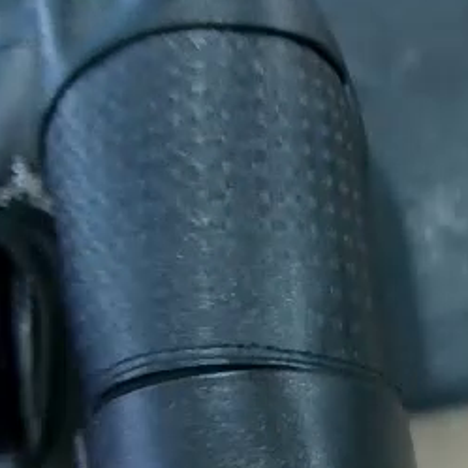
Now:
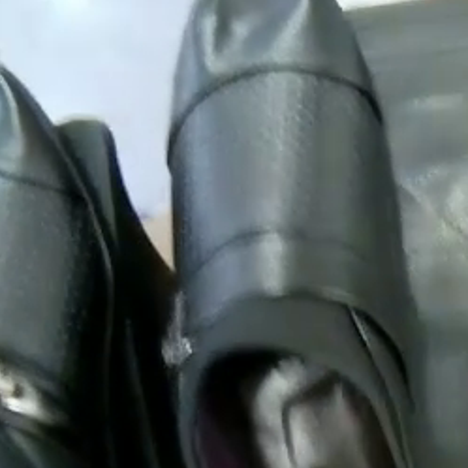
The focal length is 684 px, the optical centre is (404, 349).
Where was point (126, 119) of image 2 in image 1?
hidden
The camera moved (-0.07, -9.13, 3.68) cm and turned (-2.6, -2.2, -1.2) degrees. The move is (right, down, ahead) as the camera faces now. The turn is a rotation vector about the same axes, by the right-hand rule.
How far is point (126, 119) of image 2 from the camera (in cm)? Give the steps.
Match in image 1: hidden, so can't triangulate
Depth by eye ≈ 144.3 cm
